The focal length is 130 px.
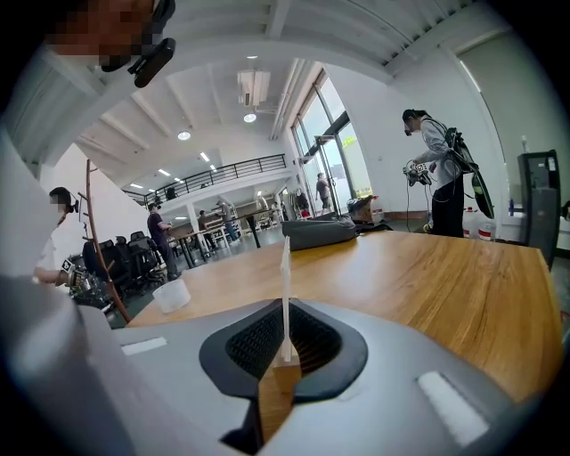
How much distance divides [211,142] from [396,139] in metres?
5.871

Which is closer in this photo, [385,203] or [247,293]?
[247,293]

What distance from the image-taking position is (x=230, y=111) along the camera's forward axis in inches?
148.06

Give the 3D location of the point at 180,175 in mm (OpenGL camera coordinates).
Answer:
(-4241, 2257, -4392)

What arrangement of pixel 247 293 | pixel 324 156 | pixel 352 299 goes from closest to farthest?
pixel 352 299 < pixel 247 293 < pixel 324 156

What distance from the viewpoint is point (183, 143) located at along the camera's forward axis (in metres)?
3.955

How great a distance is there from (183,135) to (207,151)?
3.689 ft

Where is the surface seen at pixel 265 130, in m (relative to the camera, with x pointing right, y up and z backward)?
(-0.850, 4.333, -4.937)

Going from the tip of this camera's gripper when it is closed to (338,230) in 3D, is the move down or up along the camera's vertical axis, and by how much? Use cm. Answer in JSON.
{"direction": "up", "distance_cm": 5.9}

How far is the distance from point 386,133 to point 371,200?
1.251 metres

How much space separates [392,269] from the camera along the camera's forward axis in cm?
24.2

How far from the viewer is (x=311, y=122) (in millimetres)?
3760

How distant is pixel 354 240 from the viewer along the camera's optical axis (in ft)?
1.587

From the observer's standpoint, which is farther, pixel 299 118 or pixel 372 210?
pixel 299 118

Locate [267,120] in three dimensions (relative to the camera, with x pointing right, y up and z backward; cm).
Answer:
(-77.4, 475.1, -477.7)

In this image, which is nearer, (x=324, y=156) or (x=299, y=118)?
(x=324, y=156)

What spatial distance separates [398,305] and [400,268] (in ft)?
0.373

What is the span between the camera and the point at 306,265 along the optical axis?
15.61 inches

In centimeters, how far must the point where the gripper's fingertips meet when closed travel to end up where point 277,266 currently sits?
34.7

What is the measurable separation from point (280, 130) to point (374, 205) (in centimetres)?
502.8

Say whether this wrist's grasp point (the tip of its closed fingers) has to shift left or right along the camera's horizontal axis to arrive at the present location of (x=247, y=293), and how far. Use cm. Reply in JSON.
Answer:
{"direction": "left", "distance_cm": 9.2}

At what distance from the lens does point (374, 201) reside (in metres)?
2.293

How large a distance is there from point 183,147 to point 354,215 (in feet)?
20.879

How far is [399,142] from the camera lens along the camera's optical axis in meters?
1.528

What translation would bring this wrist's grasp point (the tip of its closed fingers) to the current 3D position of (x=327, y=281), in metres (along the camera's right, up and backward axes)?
(0.099, -0.059, -0.177)

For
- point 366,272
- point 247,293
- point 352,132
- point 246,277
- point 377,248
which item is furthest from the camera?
point 352,132

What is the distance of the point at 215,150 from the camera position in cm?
456.0
